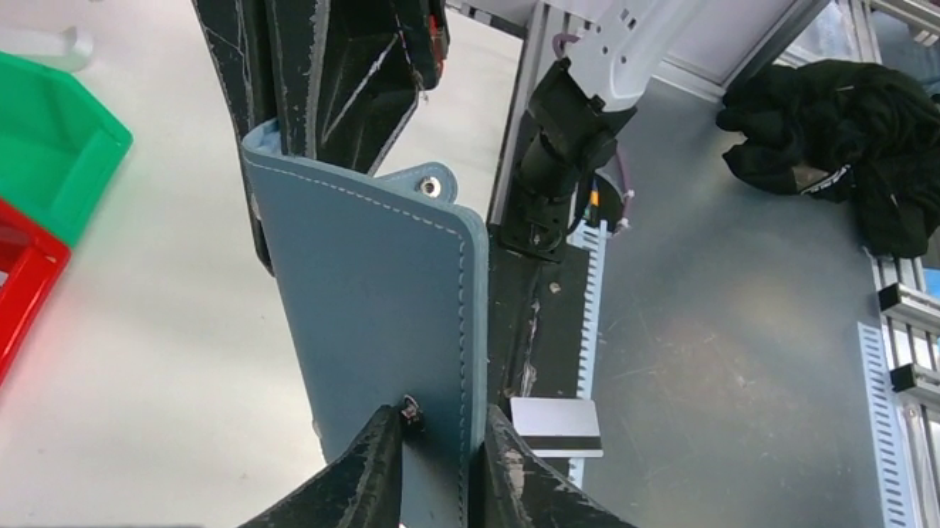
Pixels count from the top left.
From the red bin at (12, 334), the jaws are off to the right as seen in the photo.
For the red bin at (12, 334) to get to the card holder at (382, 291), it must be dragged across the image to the right.
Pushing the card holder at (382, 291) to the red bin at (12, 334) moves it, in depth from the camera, farther
